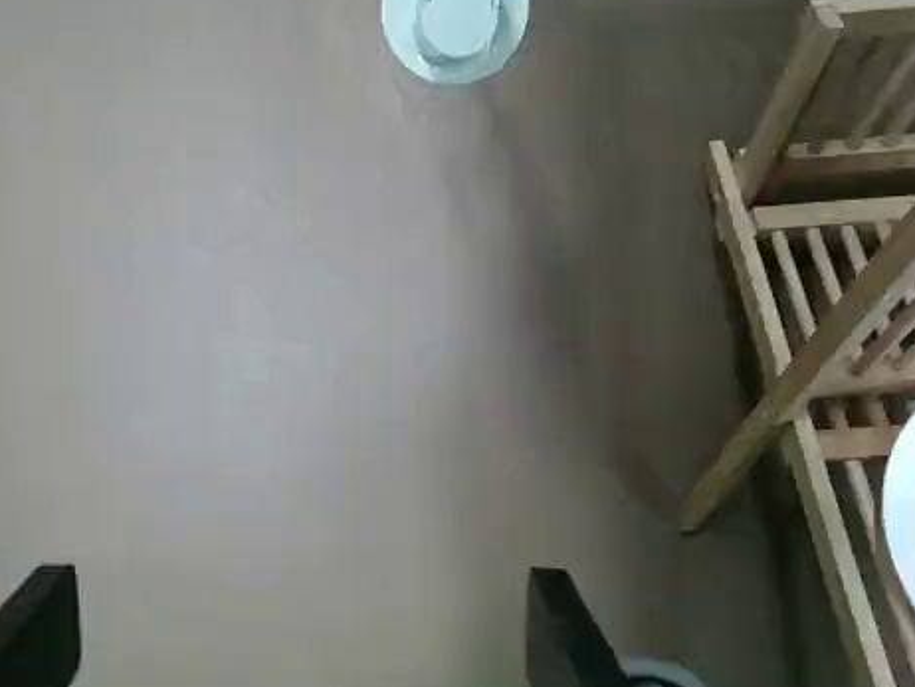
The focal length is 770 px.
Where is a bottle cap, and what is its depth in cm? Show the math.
Location: (452, 4)
Opposite edges: (381, 6), (529, 6)
Apparent span = 529 - 381 = 148 px
True span ≈ 6.1 cm
Depth = focal length * true span / apparent span = 770 * 6.1 / 148 = 31.7 cm
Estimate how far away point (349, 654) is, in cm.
65.5
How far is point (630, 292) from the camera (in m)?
0.56
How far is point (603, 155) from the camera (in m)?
0.54
